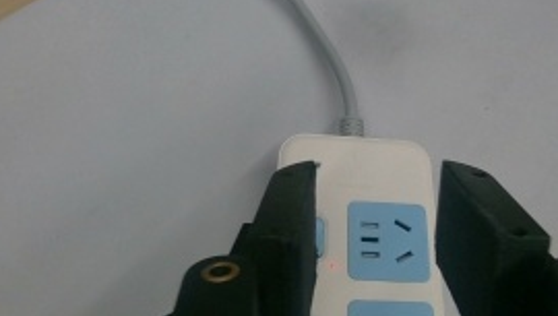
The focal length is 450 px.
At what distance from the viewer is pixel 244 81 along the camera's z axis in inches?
10.11

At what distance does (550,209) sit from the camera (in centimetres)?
21.9

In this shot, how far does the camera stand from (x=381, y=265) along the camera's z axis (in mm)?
179

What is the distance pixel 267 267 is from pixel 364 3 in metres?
0.247

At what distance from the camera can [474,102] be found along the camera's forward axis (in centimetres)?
25.1

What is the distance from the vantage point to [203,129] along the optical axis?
0.243 metres

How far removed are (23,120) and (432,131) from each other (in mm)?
215

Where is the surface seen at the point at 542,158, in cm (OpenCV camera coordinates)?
(14.7, 0.0, 23.3)

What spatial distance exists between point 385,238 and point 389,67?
0.392 ft

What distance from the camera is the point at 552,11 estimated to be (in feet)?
0.929

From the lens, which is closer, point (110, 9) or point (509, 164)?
point (509, 164)

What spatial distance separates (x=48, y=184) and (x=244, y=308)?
0.647 feet

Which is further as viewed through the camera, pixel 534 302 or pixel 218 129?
pixel 218 129

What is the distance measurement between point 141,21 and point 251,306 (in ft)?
0.811

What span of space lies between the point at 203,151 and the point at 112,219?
0.175ft

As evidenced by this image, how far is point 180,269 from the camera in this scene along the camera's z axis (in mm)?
210

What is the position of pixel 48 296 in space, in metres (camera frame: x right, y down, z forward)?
(-0.099, 0.060, 0.206)

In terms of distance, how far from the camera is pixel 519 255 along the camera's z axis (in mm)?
69

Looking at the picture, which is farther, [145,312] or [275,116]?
[275,116]

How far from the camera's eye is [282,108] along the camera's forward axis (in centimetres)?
24.9

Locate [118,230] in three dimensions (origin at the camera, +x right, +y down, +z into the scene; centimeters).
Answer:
(-7.4, 3.4, 21.9)

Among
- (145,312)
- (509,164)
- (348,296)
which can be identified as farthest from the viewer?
(509,164)

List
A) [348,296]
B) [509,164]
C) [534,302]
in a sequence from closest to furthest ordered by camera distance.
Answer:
[534,302] < [348,296] < [509,164]
